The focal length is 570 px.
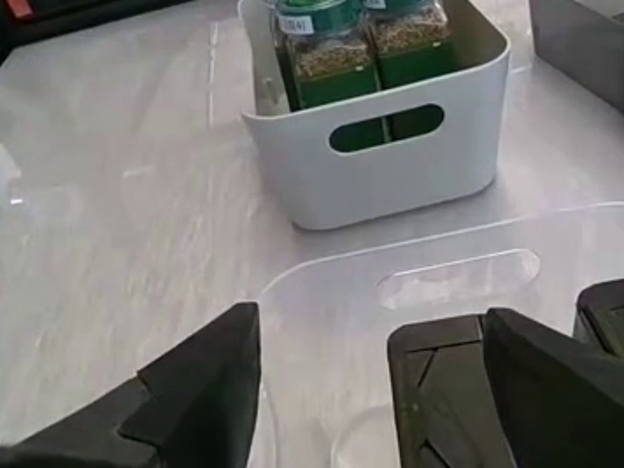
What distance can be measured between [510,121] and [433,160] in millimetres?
98

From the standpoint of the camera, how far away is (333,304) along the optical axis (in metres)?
0.285

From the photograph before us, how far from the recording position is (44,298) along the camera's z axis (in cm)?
33.7

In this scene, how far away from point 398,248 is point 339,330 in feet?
0.200

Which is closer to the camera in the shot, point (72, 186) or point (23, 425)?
point (23, 425)

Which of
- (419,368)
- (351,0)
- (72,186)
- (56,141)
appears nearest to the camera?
(419,368)

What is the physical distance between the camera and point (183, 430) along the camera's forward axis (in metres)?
0.064

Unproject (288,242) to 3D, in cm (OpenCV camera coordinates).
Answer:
(-1.3, 0.5, 32.8)

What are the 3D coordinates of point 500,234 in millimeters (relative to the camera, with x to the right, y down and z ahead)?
(99, 0, 296)

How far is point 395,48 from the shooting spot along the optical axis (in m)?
0.304

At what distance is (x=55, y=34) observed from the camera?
2.401 feet

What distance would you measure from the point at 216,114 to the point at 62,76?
0.246 meters

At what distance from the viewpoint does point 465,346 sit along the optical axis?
15.7cm

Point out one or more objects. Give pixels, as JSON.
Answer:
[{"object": "clear bin", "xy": [491, 255]}]

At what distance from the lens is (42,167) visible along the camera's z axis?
46.1cm

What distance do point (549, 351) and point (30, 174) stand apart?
45.9cm

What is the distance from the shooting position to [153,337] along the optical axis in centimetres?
29.5

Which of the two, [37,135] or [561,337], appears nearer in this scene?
[561,337]
